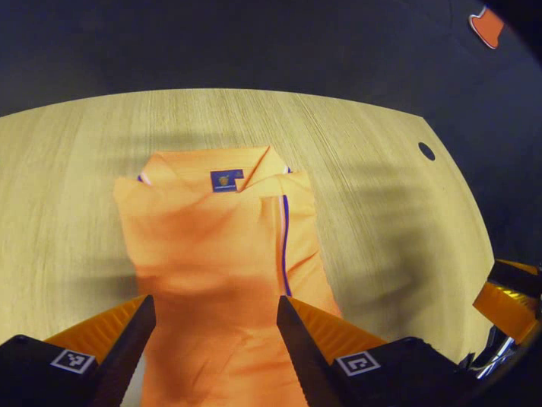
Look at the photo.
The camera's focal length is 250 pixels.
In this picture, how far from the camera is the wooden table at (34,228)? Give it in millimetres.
Approximately 192 millimetres.
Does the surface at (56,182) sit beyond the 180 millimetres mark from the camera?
yes
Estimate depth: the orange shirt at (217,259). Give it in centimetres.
About 23.7 centimetres from the camera.
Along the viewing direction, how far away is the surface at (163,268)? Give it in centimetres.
It's 22.0 centimetres away.
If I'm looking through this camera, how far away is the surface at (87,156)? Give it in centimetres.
Approximately 26.1 centimetres.
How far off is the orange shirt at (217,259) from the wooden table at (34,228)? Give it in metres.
Just about 0.239 metres.
